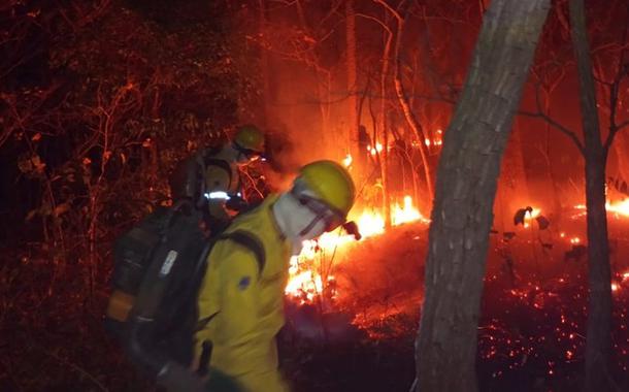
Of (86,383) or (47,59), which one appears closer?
(86,383)

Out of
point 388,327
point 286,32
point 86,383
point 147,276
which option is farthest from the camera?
point 286,32

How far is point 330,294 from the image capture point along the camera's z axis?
8.07m

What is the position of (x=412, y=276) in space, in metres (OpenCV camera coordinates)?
(1.50, 1.24, 9.51)

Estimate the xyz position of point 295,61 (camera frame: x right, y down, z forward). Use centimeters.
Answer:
(-44, -307, 1421)

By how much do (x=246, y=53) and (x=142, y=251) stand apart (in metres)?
5.86

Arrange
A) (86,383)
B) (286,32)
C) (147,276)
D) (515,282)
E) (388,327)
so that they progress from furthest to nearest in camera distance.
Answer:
1. (286,32)
2. (515,282)
3. (388,327)
4. (86,383)
5. (147,276)

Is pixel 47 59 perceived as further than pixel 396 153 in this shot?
No

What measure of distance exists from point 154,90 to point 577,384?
570 centimetres

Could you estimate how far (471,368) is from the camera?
3.17m

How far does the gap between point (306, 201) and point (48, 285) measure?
15.7 feet

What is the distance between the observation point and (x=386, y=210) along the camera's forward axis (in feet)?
40.0

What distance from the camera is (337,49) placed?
607 inches

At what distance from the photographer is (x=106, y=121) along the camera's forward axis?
697cm

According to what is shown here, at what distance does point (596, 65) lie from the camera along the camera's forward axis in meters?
13.3

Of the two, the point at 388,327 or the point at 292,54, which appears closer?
the point at 388,327

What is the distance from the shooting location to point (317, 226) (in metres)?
2.77

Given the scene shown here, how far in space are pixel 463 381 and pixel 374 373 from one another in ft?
9.49

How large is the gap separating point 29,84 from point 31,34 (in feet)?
2.63

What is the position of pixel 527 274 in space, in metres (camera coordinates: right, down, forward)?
(3.03, 1.12, 8.86)

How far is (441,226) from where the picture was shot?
2975mm

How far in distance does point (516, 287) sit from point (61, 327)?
17.9 feet

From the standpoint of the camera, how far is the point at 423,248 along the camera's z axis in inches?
416
